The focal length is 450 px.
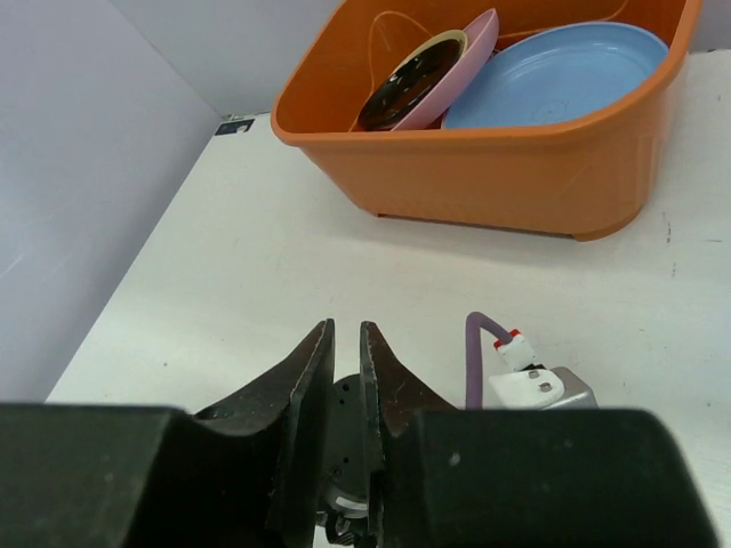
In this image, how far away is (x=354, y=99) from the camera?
57.4 centimetres

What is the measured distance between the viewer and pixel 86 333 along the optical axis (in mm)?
822

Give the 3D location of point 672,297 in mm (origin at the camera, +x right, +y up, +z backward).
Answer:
(250, -14, -361)

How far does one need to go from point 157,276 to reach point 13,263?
0.730 ft

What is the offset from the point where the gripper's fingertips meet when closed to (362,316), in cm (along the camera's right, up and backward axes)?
(0.3, -2.4, -35.5)

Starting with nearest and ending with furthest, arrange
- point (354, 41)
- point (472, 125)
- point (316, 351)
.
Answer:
point (316, 351) → point (472, 125) → point (354, 41)

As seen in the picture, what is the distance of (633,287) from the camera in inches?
14.95

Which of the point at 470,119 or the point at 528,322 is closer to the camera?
the point at 528,322

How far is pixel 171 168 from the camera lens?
912 mm

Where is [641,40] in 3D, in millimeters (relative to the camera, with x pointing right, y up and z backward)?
(248, 216, -398)

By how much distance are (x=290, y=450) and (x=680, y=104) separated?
54.0 cm

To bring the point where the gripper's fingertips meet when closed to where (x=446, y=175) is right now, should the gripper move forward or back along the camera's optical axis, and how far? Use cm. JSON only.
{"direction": "forward", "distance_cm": 24.9}

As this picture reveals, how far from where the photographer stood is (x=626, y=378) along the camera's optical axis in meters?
0.348

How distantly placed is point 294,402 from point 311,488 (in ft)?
0.090

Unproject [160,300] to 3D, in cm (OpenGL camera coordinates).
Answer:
(-33.2, -3.2, -71.9)

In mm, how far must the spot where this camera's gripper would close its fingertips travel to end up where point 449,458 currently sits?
116

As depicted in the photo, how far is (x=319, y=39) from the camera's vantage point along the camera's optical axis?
52.3 centimetres

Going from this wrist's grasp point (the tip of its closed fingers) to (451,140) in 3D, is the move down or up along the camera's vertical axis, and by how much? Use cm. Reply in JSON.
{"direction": "up", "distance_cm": 12.3}

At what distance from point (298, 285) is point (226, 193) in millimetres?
306

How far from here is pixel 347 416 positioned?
21.5cm

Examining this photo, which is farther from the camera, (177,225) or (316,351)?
(177,225)

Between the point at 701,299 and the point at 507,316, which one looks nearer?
the point at 701,299

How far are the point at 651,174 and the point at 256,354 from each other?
1.489 ft

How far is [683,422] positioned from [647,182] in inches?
7.50

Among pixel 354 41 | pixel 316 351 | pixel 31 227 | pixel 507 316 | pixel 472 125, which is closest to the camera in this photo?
pixel 316 351

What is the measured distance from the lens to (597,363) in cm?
36.3

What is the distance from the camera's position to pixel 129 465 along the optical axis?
31mm
